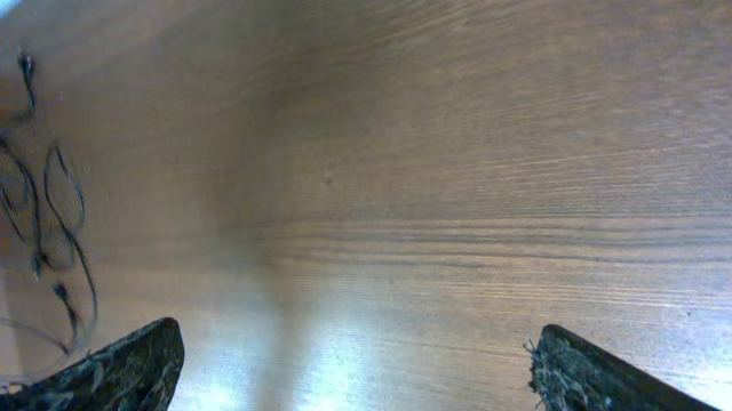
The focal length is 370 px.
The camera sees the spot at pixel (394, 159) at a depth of 30.0 cm.
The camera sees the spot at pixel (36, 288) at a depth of 67.0 cm.
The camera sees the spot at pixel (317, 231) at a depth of 34.6 cm.
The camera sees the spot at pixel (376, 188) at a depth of 31.1 cm.
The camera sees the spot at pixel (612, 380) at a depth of 6.7 cm.
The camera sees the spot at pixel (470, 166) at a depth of 27.1 cm.
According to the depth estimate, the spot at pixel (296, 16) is 32.8 cm from the camera.
